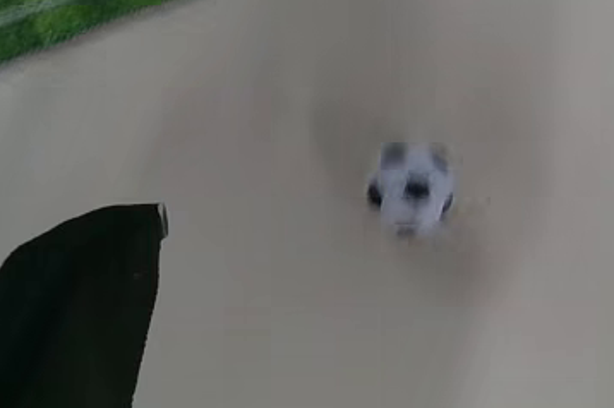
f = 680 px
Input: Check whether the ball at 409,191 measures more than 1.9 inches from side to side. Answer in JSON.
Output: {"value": false}
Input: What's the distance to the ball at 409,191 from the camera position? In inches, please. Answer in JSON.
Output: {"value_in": 6.4}
